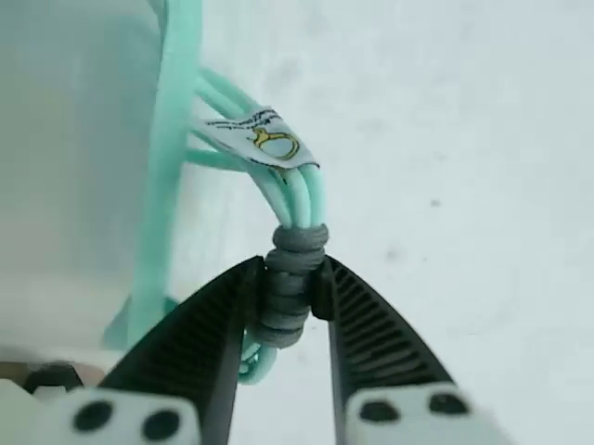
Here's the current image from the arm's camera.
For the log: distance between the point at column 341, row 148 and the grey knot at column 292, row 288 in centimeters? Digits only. 7.5
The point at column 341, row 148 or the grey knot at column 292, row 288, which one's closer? grey knot at column 292, row 288
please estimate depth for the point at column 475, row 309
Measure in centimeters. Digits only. 22.4
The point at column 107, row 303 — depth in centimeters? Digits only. 16.5
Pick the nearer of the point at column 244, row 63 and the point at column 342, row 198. point at column 244, row 63
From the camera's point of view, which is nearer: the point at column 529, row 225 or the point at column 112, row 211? point at column 112, row 211
